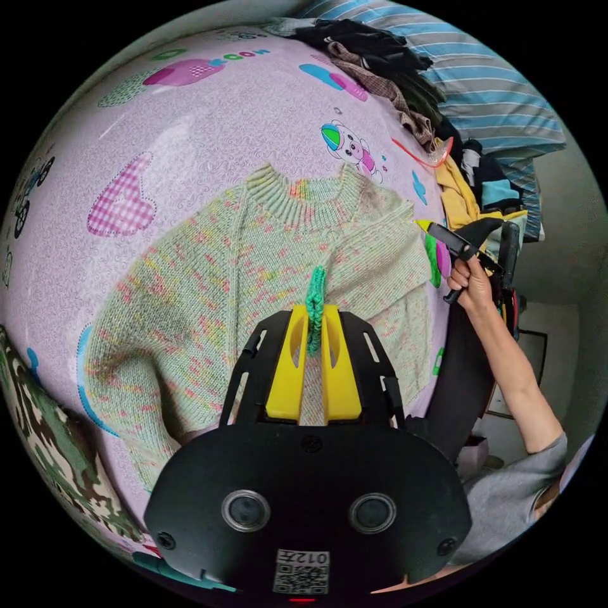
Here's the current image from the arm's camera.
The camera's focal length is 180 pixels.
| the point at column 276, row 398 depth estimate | 2.6 inches |
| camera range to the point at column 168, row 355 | 5.0 inches |
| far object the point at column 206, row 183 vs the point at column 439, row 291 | the point at column 439, row 291 |
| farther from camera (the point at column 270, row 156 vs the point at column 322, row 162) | the point at column 322, row 162 |
